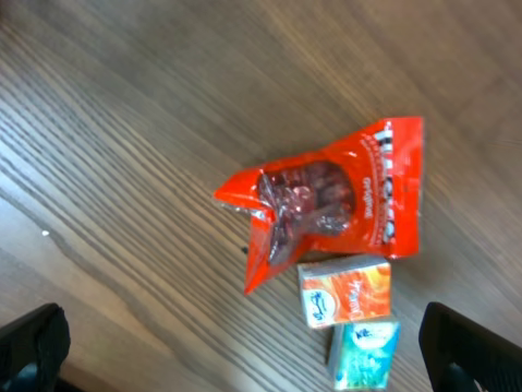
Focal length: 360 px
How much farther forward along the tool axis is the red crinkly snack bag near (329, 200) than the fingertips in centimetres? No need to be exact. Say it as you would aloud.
Fifteen centimetres

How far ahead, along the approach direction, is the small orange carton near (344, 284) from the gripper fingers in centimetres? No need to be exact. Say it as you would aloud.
Fifteen centimetres

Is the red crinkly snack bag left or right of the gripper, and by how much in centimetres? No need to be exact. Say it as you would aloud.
Six centimetres right

